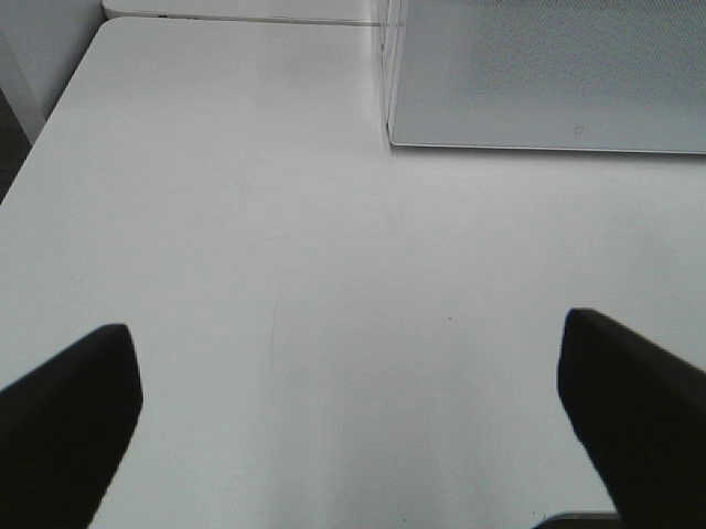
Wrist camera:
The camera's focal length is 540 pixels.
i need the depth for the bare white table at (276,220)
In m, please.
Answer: 0.493 m.
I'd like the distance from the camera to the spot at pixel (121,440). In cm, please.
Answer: 11.3 cm.
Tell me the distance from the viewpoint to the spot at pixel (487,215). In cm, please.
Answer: 50.3 cm.
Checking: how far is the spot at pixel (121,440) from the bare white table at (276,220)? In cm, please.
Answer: 38.5 cm.
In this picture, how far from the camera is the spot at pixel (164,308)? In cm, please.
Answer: 42.9 cm.
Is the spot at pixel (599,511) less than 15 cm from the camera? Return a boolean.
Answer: False
